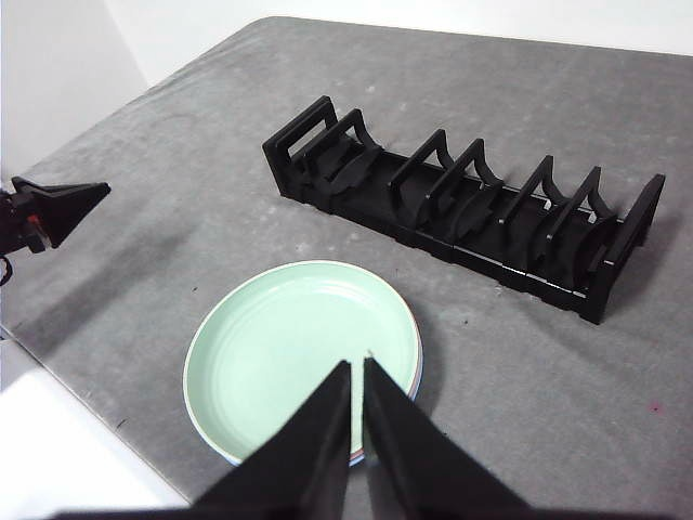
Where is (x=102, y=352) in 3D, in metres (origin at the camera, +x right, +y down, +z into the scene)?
(-0.265, 0.099, 0.515)

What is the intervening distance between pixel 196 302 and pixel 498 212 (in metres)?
0.34

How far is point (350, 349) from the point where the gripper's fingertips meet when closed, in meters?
0.32

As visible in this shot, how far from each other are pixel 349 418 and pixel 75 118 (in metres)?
1.71

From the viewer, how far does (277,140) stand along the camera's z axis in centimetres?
58.3

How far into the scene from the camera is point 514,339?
42.9 cm

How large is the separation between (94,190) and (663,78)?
70.8 centimetres

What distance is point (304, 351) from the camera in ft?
1.48

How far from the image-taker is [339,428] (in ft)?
0.30

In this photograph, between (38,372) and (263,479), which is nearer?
(263,479)

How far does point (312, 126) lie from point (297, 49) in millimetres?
406

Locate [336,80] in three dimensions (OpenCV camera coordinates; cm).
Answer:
(-3.2, -29.9, 82.2)

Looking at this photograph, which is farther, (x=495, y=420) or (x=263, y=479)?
(x=495, y=420)

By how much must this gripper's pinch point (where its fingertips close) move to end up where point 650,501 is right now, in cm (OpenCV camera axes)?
(19.7, 13.3, 20.4)

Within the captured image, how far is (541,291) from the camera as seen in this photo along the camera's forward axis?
0.45 m

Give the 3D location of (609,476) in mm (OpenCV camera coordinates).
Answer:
(177, 152, 343)

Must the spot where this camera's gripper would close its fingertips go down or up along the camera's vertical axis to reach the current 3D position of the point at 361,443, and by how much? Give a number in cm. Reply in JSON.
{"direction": "down", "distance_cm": 11.2}

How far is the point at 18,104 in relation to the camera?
54.06 inches

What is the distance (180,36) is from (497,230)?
126.0 cm

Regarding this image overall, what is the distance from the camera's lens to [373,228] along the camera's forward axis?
1.820 ft

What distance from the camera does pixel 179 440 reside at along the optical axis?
42.8cm

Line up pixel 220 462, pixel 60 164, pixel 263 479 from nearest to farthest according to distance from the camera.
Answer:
pixel 263 479
pixel 220 462
pixel 60 164

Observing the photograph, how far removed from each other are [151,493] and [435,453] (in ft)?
1.32

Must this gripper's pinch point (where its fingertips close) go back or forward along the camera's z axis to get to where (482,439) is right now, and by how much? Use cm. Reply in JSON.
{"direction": "forward", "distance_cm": 25.4}

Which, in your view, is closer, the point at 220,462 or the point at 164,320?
the point at 220,462

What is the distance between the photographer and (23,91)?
136.8 cm

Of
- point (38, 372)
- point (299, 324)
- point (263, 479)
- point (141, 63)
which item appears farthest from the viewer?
point (141, 63)
